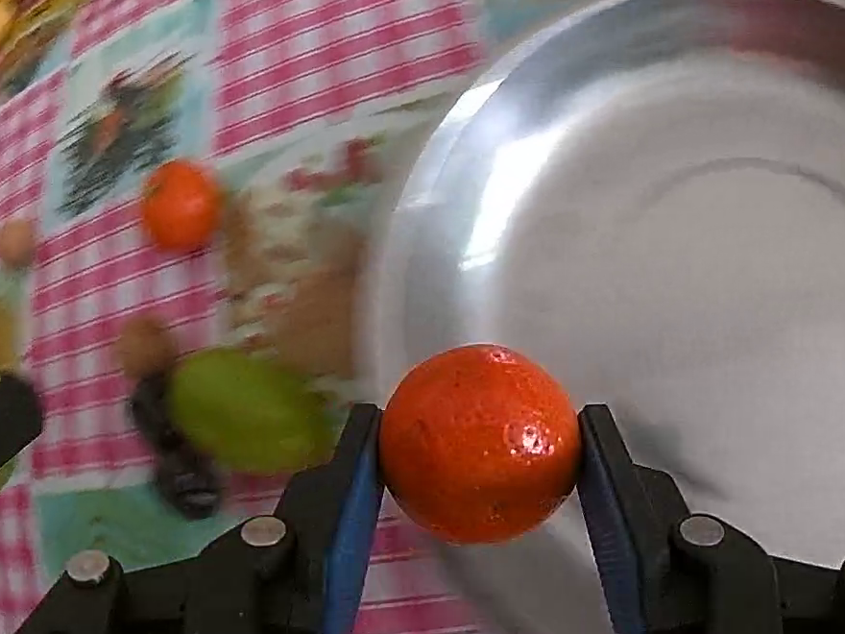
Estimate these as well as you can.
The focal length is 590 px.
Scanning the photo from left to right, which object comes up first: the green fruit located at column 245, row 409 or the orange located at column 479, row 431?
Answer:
the green fruit
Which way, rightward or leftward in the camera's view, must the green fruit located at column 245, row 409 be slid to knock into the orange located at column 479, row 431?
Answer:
rightward
